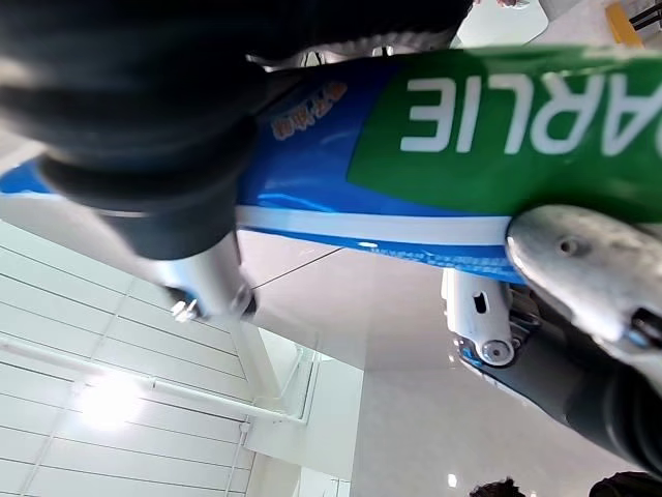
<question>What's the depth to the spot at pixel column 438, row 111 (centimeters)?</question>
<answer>I'd say 11.0 centimeters.</answer>
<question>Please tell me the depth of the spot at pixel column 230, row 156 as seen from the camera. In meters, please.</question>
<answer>Its depth is about 0.077 meters.</answer>
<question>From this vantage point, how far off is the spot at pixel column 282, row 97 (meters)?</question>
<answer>That's 0.092 meters.</answer>
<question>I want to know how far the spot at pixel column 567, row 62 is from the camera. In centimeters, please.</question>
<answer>It's 8.6 centimeters away.</answer>
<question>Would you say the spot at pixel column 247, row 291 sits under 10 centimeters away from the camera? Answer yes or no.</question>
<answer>no</answer>
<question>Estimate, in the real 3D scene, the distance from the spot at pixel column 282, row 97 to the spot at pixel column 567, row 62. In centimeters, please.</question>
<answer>They're about 7.7 centimeters apart.</answer>
